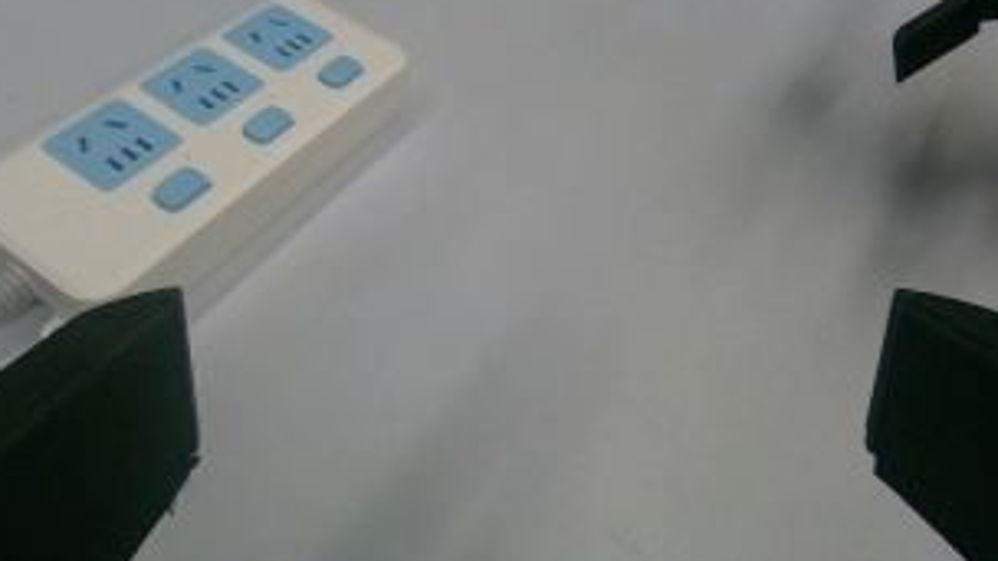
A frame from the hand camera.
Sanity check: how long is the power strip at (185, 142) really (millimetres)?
166 millimetres.

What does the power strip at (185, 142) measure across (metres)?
0.077 metres.

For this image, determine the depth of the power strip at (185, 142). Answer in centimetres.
25.2 centimetres.

